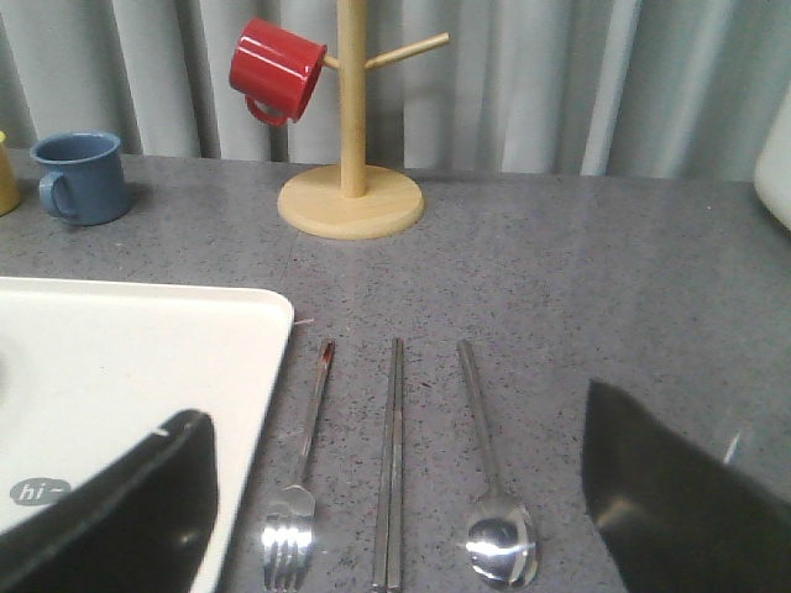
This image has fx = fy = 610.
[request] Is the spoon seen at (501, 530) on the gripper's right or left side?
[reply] Right
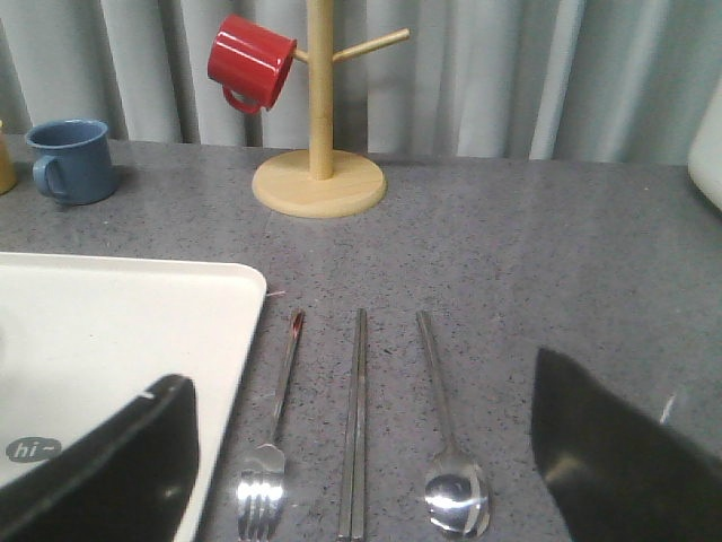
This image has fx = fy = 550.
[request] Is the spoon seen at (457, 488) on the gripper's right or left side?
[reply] Right
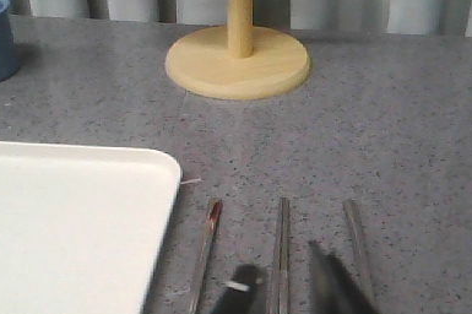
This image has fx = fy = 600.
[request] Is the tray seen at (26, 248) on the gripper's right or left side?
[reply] Left
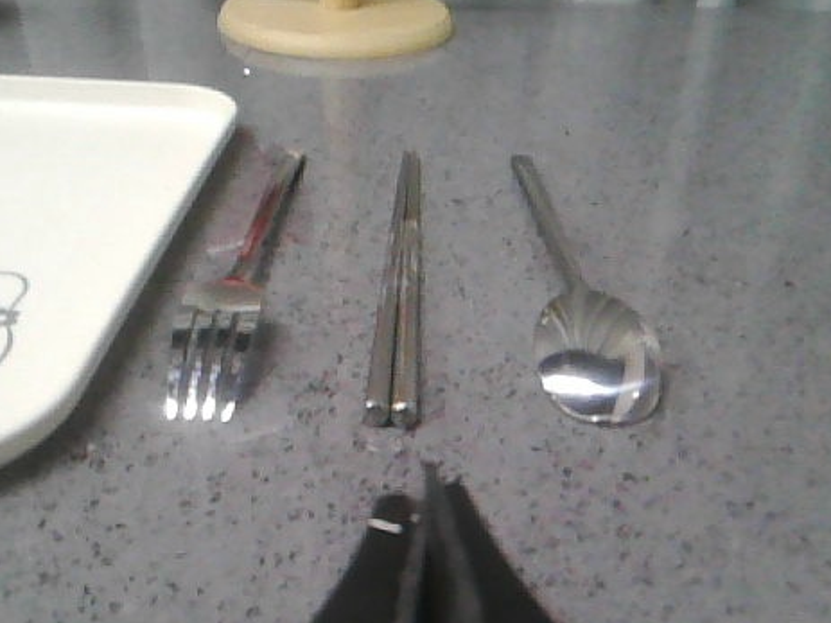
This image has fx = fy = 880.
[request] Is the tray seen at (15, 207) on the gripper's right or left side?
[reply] Left
